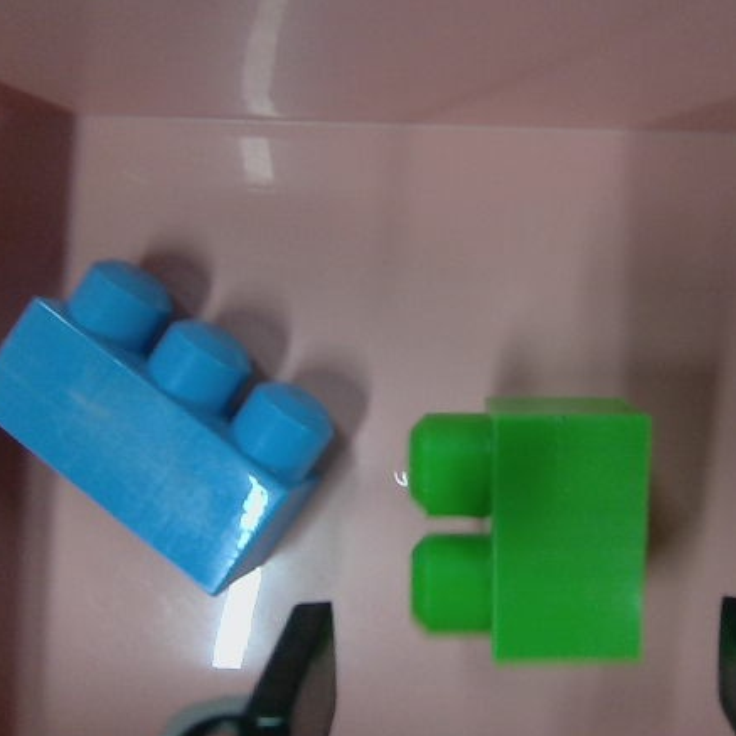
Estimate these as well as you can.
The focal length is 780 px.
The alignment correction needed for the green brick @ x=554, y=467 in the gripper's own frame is 0.9 centimetres to the right and 2.5 centimetres up.
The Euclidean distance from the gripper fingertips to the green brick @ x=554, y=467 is 4.2 centimetres.
